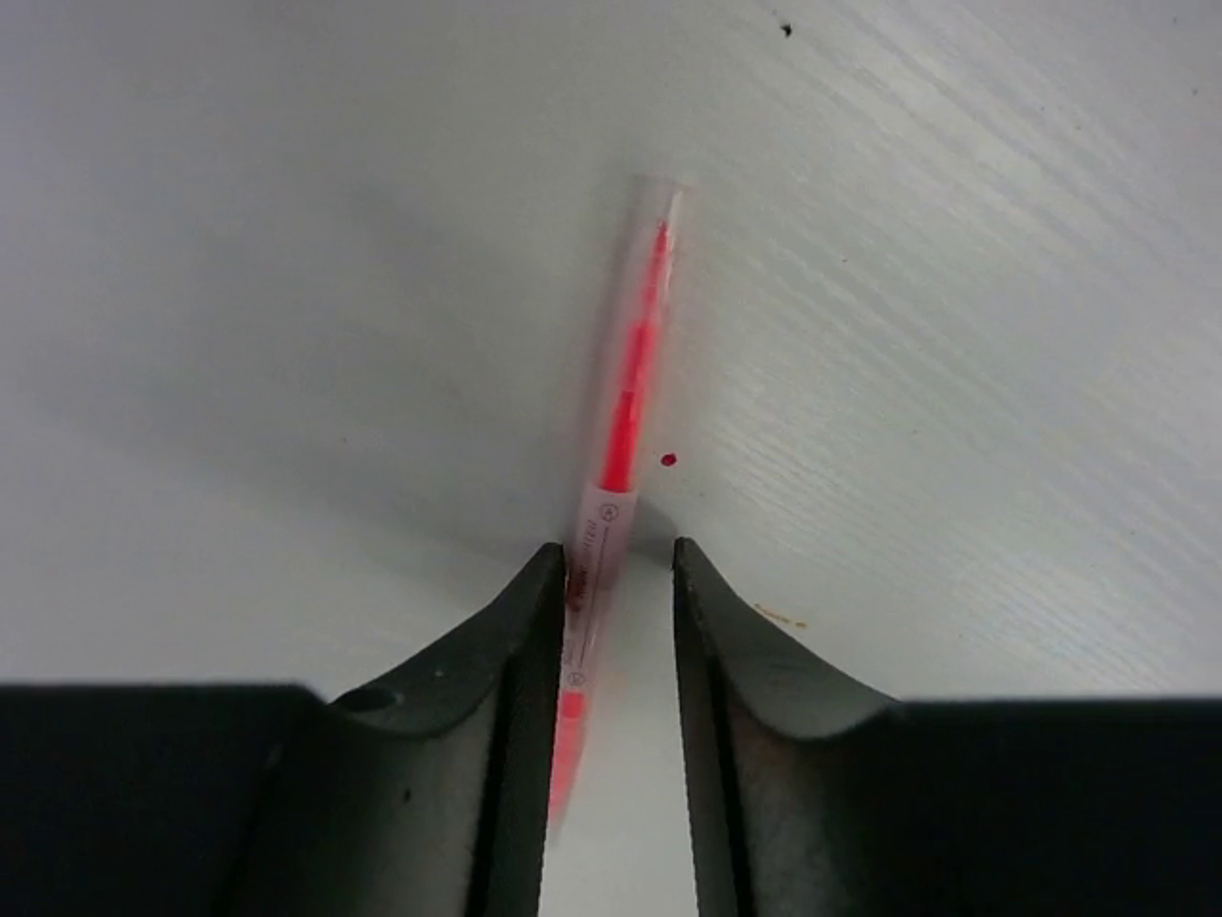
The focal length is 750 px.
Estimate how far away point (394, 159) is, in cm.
11.7
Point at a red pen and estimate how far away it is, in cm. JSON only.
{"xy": [608, 501], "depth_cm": 14.6}
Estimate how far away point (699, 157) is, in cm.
11.9
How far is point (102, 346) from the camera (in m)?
0.129
